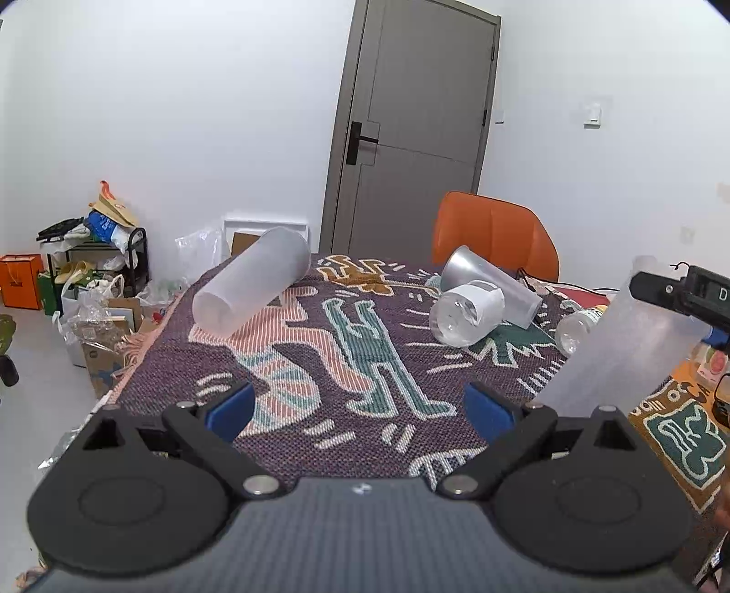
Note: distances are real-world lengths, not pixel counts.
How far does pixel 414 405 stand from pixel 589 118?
1.389 meters

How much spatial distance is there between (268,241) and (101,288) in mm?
1355

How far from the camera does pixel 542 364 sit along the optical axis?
374 mm

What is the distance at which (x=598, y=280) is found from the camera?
3.391ft

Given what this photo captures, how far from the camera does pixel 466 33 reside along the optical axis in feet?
4.699

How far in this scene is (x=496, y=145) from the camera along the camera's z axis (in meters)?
1.644

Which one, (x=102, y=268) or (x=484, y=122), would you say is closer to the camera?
(x=102, y=268)

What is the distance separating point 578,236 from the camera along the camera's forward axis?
3.697ft

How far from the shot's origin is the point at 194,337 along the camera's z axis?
0.318 meters

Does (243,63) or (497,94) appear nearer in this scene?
(243,63)

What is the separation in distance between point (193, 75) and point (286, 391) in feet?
5.871

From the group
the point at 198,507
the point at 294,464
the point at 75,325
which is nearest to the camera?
the point at 198,507

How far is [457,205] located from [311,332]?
71.5cm

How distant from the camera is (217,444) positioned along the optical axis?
0.241 ft

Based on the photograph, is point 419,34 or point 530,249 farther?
point 419,34

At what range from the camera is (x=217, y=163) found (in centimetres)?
153.3

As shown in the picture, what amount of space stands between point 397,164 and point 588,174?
0.998 metres

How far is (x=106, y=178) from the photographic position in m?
1.373

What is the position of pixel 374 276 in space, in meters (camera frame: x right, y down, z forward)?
(0.022, -0.047, 0.554)

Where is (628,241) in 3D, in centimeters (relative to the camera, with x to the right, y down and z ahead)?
(91.9, -22.0, 88.3)

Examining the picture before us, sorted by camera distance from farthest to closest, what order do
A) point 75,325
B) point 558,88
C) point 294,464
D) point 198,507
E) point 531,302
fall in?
point 558,88 → point 75,325 → point 531,302 → point 294,464 → point 198,507

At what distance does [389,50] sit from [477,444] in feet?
6.174

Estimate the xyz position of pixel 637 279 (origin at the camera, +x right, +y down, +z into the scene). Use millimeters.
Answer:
(180, -17, 167)
